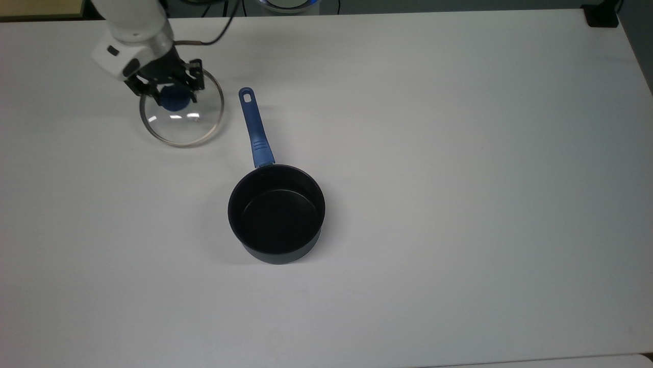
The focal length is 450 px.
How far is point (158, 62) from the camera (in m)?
0.743
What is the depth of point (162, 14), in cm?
68.7
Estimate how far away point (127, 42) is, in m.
0.681
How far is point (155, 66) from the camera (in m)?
0.750
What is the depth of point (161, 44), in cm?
71.1
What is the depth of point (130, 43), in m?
0.682
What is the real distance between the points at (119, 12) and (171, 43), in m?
0.114
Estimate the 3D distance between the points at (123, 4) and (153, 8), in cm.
5.1
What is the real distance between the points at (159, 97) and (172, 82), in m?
0.079
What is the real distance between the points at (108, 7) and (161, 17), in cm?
8.6
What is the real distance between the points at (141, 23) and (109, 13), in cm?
4.4
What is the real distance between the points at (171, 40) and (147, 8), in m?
0.089
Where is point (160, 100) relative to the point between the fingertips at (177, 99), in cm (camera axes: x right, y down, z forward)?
-3.0, 0.4, -1.1
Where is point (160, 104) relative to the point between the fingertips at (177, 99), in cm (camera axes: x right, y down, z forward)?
-2.8, 1.2, -1.4
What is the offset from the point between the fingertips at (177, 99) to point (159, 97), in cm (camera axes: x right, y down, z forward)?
-2.8, 0.1, -2.0
